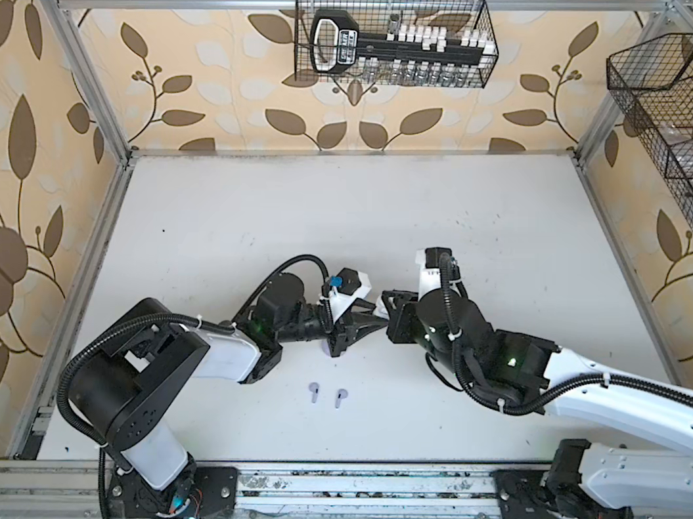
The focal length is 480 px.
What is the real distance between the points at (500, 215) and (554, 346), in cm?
57.7
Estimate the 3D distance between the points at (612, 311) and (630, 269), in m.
0.171
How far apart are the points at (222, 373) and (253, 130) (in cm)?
72.6
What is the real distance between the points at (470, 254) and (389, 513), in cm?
52.5
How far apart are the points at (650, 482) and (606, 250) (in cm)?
59.2
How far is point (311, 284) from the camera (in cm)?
72.0
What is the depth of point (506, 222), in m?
1.095
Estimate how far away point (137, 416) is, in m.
0.453
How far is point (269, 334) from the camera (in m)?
0.713
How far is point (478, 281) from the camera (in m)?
0.997
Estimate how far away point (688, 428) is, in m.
0.449
